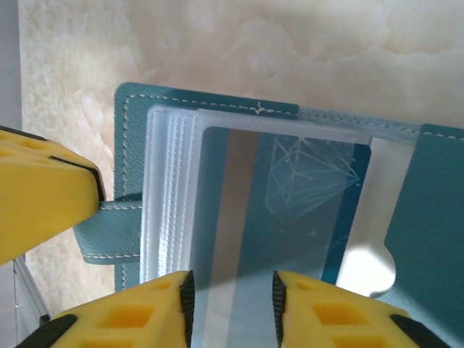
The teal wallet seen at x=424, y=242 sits 6.1 centimeters from the gripper's fingertips.
